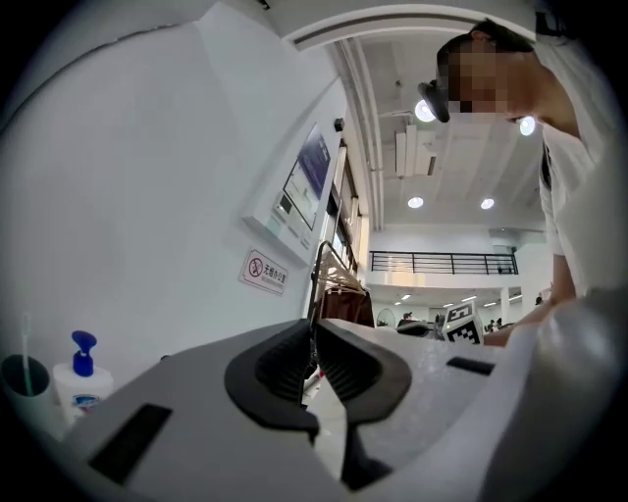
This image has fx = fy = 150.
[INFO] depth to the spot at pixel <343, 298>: 131.1 cm
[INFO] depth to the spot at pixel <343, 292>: 133.9 cm
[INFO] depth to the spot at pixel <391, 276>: 509.3 cm
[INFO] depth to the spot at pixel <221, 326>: 35.5 cm
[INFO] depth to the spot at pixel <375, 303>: 560.8 cm
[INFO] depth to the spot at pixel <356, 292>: 123.8 cm
